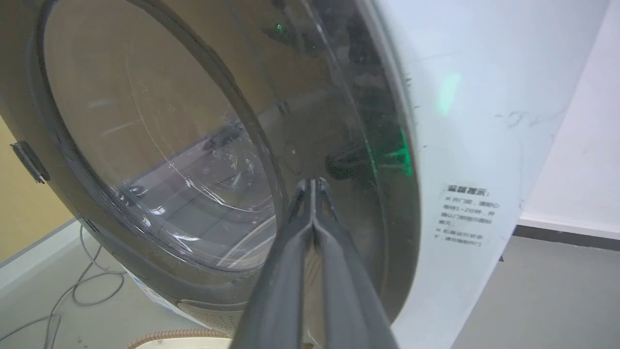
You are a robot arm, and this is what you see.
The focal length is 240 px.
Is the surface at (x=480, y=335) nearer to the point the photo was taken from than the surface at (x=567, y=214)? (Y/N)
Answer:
Y.
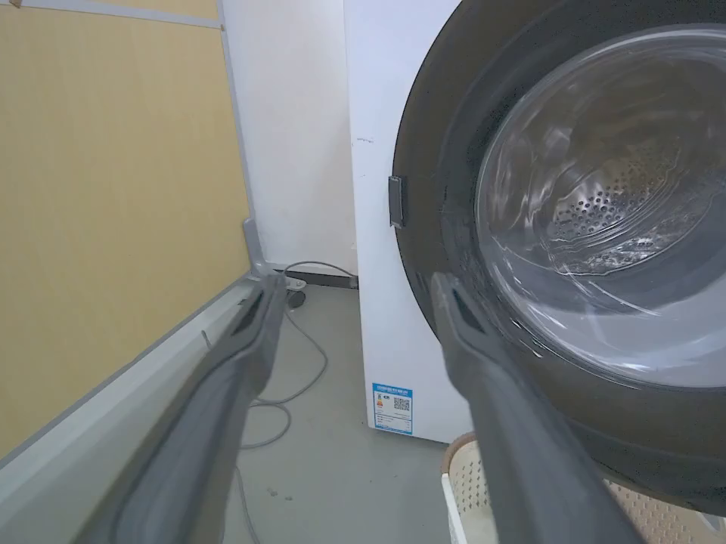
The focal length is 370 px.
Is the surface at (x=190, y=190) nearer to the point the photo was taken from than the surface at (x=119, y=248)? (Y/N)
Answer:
N.
